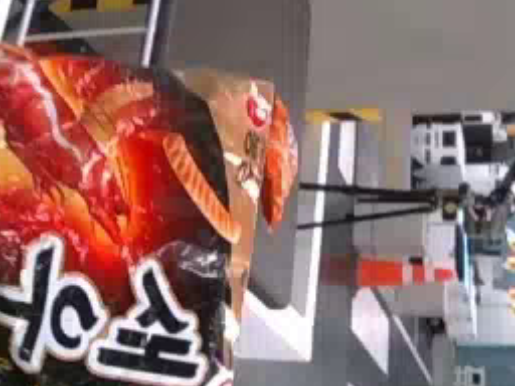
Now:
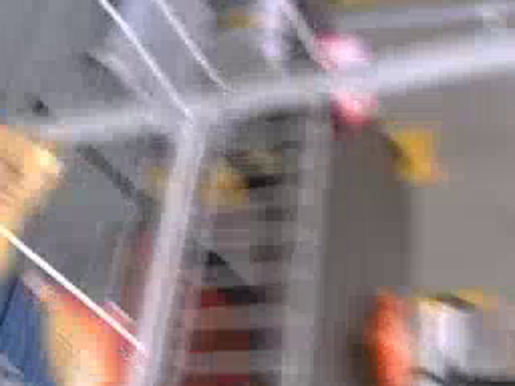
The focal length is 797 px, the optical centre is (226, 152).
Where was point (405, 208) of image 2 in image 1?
[301, 16]
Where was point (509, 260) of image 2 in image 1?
[402, 75]
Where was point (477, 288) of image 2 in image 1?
[369, 102]
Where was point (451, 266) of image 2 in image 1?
[345, 80]
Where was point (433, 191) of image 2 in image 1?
[331, 2]
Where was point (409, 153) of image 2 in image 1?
out of view
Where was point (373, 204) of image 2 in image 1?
[267, 8]
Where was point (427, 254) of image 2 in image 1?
[322, 67]
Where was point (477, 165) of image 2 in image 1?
out of view
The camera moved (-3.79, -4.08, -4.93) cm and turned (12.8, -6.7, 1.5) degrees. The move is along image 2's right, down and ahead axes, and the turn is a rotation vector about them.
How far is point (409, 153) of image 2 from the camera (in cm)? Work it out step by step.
In image 1: out of view, so can't triangulate
Depth by eye ≈ 191.5 cm
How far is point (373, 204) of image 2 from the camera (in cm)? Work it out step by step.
In image 1: (267, 8)
Lens distortion: small
Corrected for the turn = (267, 8) rotated by (-12.8, 6.7, -1.5) degrees = (359, 185)
Parallax in y = 185 − 204 = -19 px
Pixels from centre = 185 − 152 = 33 px
Depth = (focal length × move down − pixels from centre × move ahead) ÷ parallax = (797 × (-4.08) − 33 × (-4.93)) ÷ (-19) = (-3251.76 − (-162.69)) ÷ (-19) = -3089.07 ÷ (-19) = 162.6 cm
